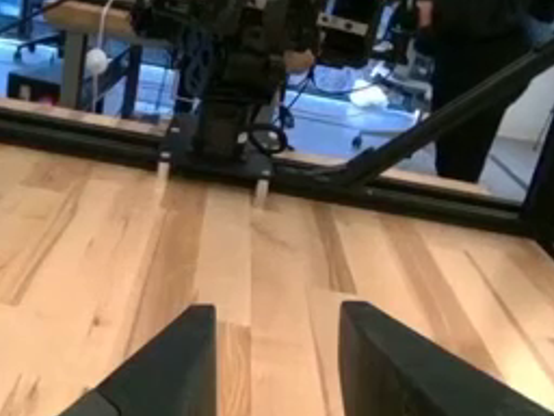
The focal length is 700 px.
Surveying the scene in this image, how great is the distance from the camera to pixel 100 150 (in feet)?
2.461

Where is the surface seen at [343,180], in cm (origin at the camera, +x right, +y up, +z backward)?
(7.1, 3.0, -78.6)

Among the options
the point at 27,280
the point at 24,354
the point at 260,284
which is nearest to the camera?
the point at 24,354

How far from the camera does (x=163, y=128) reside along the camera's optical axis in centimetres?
86.4

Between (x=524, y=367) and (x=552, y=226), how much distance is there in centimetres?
30.7

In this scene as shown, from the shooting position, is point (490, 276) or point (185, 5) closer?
point (185, 5)

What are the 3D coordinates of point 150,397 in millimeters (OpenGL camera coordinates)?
(-13, -20, -72)

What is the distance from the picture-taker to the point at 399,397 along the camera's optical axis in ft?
0.266

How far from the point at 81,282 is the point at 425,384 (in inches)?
17.53

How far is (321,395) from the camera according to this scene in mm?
428

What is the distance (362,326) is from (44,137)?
70.6 centimetres

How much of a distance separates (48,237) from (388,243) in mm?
324

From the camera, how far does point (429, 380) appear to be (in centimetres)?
7.9

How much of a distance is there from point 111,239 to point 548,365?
349 mm

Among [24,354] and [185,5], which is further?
[185,5]

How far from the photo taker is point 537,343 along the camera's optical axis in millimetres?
560

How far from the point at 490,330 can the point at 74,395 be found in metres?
0.335

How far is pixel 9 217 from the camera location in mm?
569

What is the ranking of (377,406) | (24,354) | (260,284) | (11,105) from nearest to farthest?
(377,406), (24,354), (260,284), (11,105)

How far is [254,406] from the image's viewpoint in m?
0.403

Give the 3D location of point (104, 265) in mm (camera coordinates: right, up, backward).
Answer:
(-132, -44, -527)

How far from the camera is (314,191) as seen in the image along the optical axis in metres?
0.776

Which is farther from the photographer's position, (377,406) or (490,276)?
(490,276)
